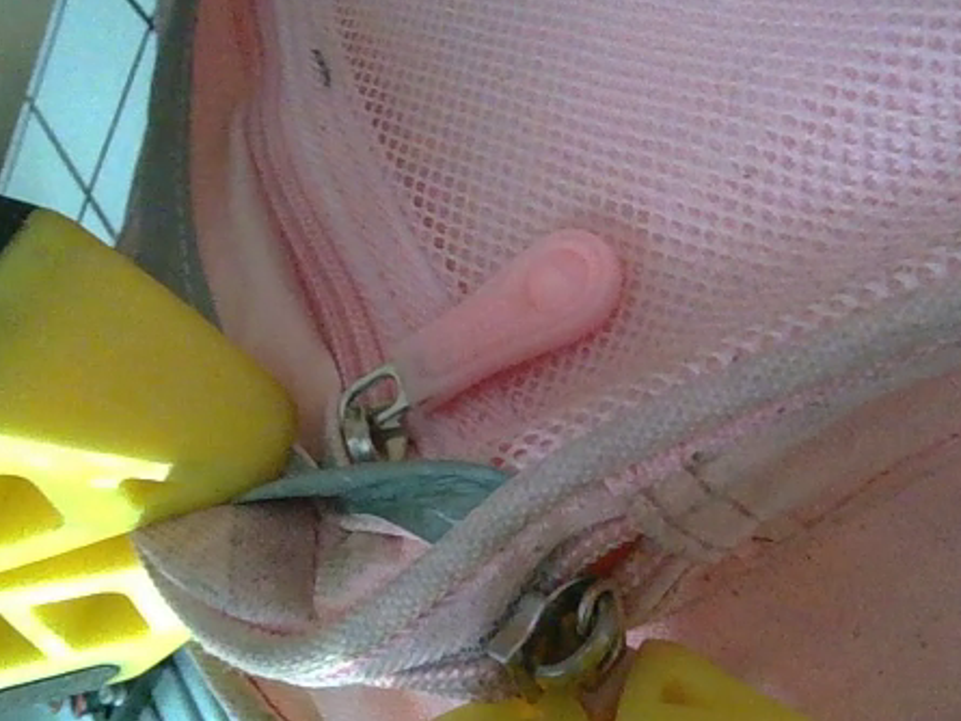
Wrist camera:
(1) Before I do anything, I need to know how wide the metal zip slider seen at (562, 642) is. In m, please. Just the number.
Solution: 0.013
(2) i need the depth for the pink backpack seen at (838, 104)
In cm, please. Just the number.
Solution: 8.8
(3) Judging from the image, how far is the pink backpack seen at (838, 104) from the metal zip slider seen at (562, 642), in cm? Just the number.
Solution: 6.1
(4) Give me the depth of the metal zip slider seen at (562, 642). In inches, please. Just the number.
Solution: 3.3
